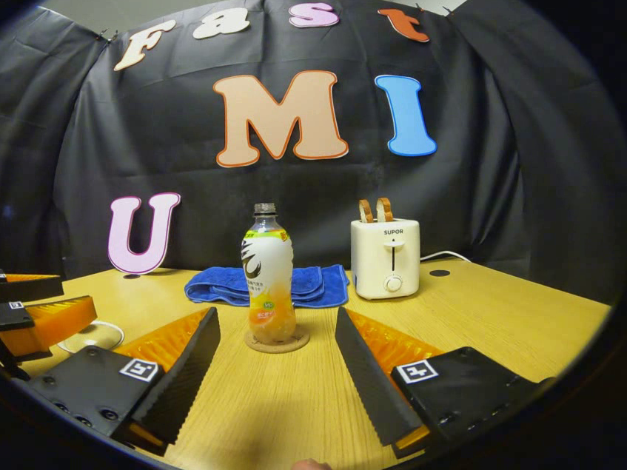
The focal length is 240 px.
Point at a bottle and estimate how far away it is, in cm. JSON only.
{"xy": [265, 245], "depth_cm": 26.5}
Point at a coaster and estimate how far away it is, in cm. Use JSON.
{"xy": [294, 343], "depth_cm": 28.2}
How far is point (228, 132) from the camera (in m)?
0.650
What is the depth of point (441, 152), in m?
0.573
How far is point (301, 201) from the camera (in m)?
0.651
